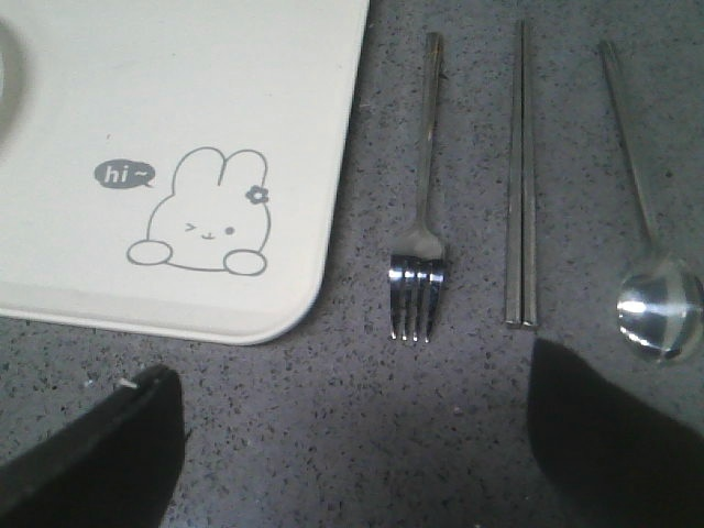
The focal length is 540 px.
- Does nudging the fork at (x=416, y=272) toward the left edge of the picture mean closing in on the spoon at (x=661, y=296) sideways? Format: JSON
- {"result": "no"}
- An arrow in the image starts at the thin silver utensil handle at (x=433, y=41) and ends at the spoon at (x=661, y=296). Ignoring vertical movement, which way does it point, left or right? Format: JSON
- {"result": "right"}
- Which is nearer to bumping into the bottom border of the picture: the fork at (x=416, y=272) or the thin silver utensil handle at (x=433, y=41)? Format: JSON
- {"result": "the fork"}
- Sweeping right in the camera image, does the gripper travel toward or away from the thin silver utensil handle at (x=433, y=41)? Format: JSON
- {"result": "toward"}
